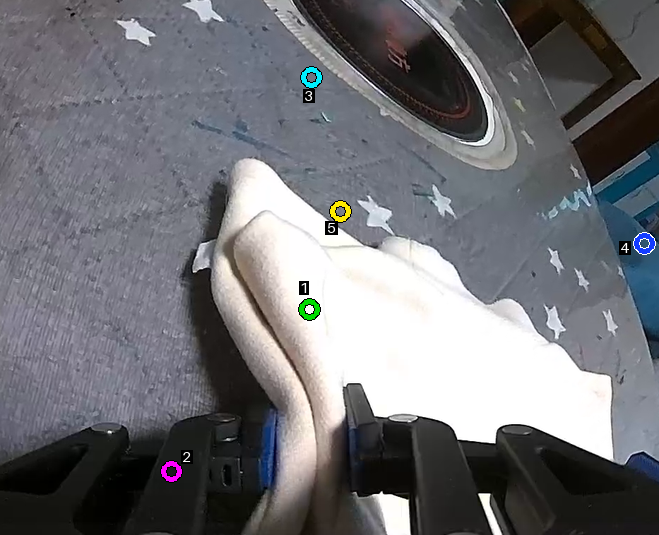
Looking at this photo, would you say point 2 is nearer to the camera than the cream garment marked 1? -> Yes
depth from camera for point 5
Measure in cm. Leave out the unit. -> 24.8
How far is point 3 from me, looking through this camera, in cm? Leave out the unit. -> 29.7
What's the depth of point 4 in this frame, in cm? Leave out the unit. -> 121.6
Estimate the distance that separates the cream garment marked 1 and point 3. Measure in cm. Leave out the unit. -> 19.3
